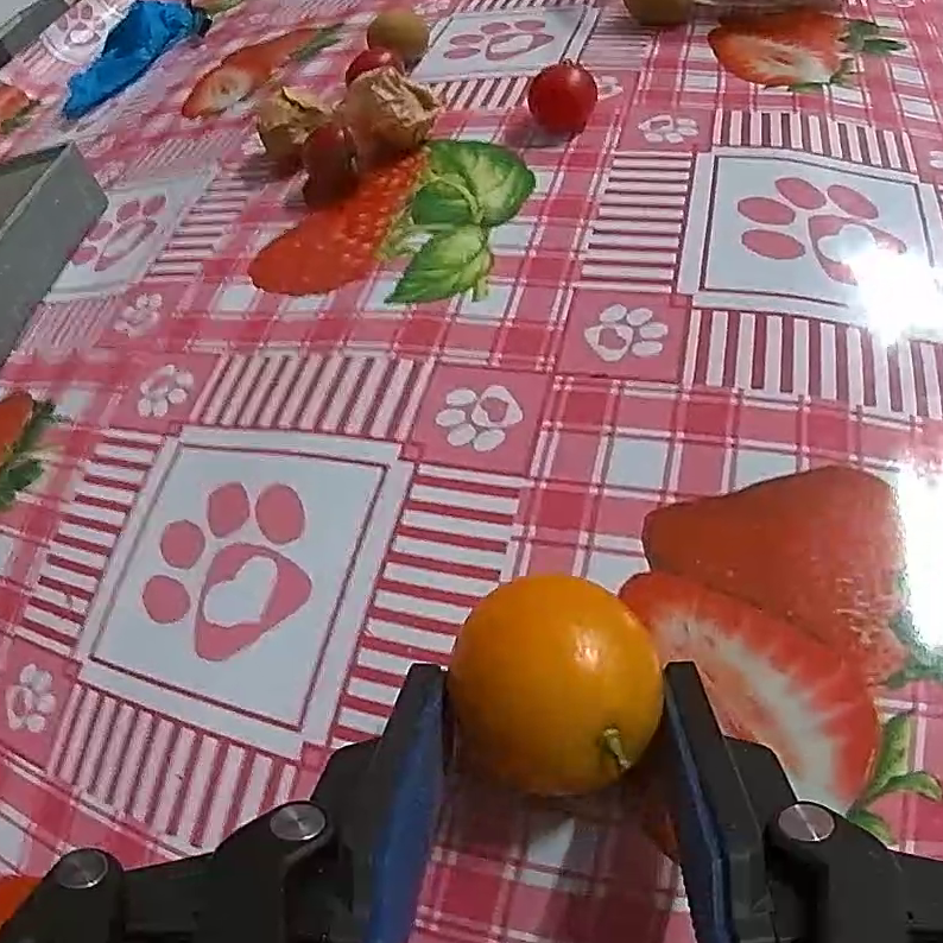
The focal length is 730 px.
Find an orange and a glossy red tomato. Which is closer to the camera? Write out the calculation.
Orange: at (555, 682), depth ≈ 10.0 cm
Glossy red tomato: at (561, 97), depth ≈ 21.0 cm
Compare the depths: 10.0 < 21.0
Closer: orange
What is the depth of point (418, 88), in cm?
21.5
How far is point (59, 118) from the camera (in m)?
0.34
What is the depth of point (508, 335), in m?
0.18
